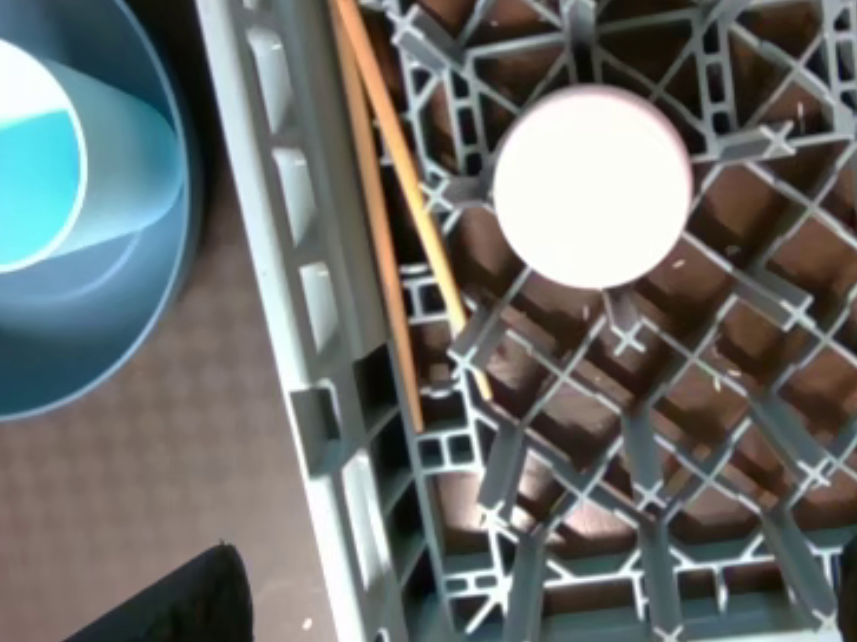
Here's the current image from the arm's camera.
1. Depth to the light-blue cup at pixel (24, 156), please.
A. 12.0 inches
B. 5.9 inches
A
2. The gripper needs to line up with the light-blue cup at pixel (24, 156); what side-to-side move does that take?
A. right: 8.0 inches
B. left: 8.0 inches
B
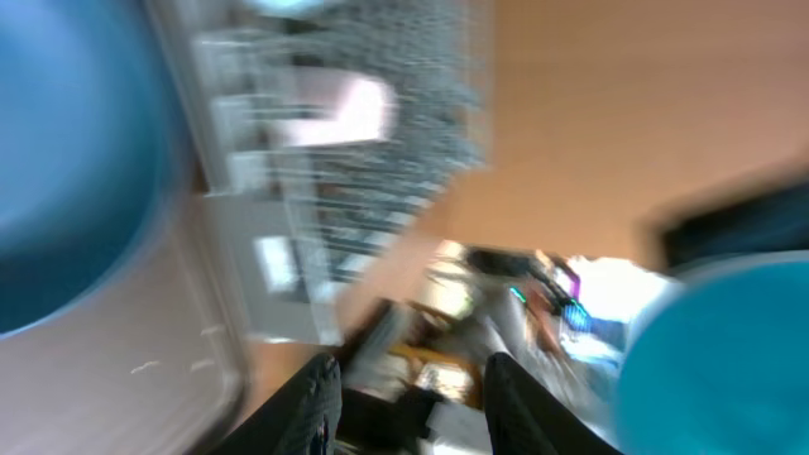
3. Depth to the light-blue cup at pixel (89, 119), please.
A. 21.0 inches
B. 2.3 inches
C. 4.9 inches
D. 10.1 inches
D
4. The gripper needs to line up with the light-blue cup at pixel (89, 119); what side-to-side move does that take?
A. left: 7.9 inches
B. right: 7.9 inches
A
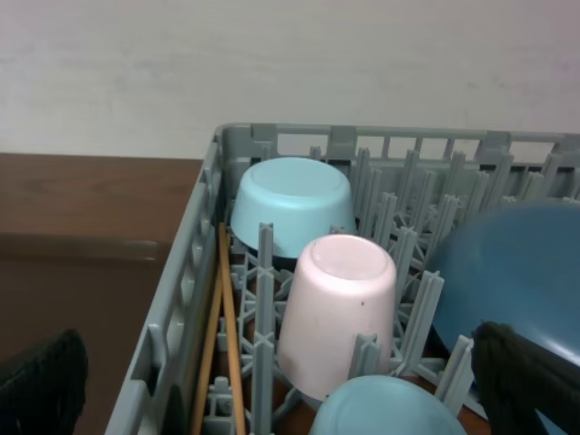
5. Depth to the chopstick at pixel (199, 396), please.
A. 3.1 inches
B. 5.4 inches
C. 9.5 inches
C
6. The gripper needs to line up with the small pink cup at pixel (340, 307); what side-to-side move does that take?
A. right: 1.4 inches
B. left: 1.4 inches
A
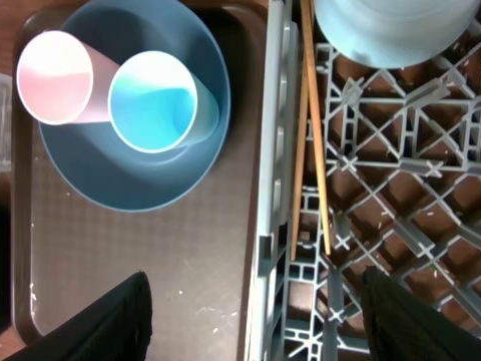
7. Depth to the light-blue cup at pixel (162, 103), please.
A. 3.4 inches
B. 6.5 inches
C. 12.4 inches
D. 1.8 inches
C
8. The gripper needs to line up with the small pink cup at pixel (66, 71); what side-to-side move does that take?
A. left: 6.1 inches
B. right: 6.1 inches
A
